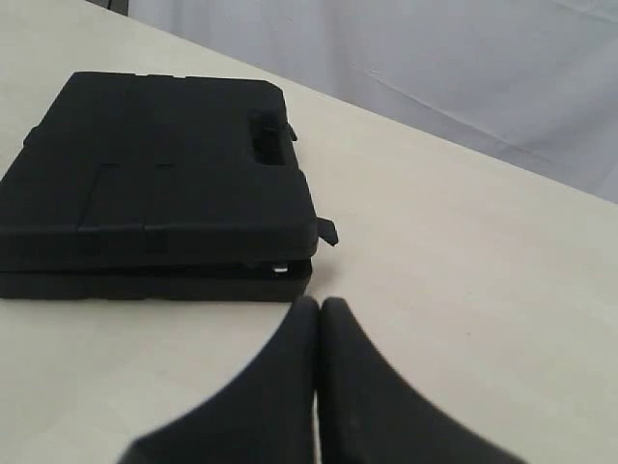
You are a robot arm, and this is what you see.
Q: Depth comparison between the surface at (192, 53) and the surface at (17, 337): which is farther? Tell me briefly.
A: The surface at (192, 53).
Q: I'd like the distance from the camera to the surface at (239, 350). Tell me briefly.
A: Looks like 30 cm.
Q: Which is closest to the camera between the surface at (565, 167) and the surface at (351, 330)? Tell me briefly.
A: It looks like the surface at (351, 330) is nearer.
Q: Which sits further from the lens, the surface at (58, 202) or the surface at (525, 44)? Tell me briefly.
A: The surface at (525, 44) is further.
Q: Based on this photo, what's the distance between the surface at (58, 202) and the surface at (351, 330)? Tell me briefly.
A: About 26 cm apart.
Q: In three-dimensional space, how far apart are the surface at (17, 337) and the surface at (565, 167)? Tell me briefly.
A: It comes to 79 cm.
Q: Quick check: how far is the surface at (239, 350) from the surface at (192, 53)? Tell me briefly.
A: 53 cm or so.
